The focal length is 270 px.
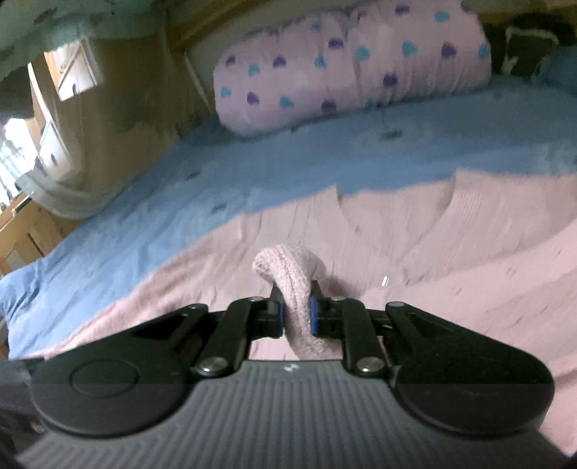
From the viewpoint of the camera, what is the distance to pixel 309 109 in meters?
0.717

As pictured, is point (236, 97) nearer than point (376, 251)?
No

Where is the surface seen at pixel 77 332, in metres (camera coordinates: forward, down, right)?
(0.287, 0.169, -0.329)

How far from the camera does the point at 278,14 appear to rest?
103.2 cm

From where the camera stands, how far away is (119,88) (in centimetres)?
95.2

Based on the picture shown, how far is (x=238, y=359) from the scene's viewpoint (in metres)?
0.060

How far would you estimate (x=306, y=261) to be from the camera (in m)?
0.146

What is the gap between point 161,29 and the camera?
3.596ft

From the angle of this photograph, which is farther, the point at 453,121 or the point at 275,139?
the point at 275,139

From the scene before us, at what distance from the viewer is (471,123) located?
399 mm

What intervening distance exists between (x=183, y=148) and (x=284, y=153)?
84.0 cm

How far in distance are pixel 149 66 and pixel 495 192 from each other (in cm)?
151.0

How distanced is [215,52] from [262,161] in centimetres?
110.3

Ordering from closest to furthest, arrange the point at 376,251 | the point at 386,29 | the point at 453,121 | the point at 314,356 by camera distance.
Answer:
the point at 314,356 < the point at 376,251 < the point at 453,121 < the point at 386,29

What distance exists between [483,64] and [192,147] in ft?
4.158

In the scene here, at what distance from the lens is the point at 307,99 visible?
69.1 cm

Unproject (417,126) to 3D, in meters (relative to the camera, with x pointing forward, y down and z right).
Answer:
(0.488, -0.198, 0.258)
